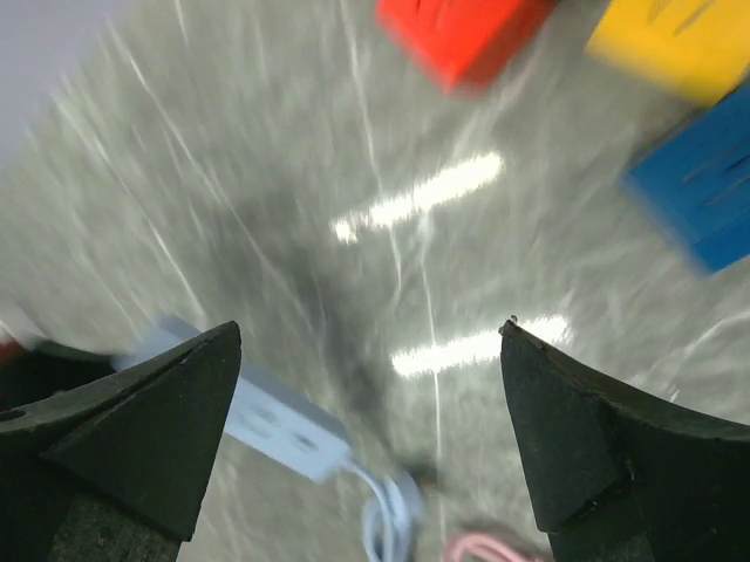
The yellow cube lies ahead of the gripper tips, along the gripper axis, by 11.0 centimetres.
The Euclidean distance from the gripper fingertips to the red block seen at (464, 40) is 16.0 centimetres.
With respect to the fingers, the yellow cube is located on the right.
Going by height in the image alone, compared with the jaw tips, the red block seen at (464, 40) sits higher.
